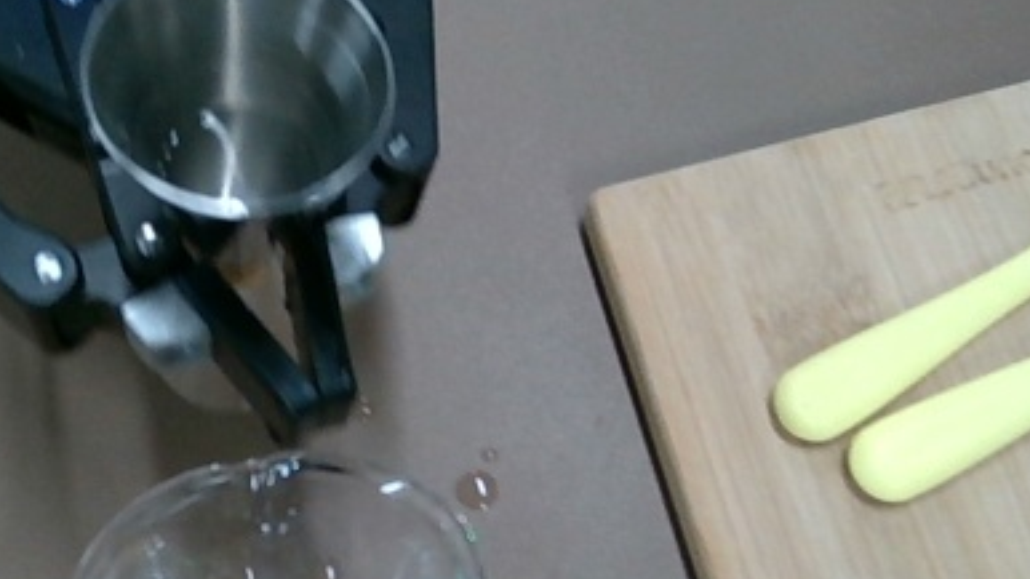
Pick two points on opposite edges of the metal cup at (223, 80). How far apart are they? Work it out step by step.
Actual span ≈ 5.1 cm
Edge pixels: (81, 80), (393, 80)
Span in the image = 393 − 81 = 312 px
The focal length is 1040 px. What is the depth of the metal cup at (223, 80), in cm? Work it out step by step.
Distance = focal length × actual span ÷ span in the image = 1040 × 5.1 ÷ 312 = 17.0 cm
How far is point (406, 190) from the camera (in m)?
0.198
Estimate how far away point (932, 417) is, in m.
0.280
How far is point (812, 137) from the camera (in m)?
0.316
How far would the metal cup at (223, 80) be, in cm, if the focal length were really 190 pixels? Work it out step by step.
Distance = focal length × actual span ÷ span in the image = 190 × 5.1 ÷ 312 = 3.1 cm
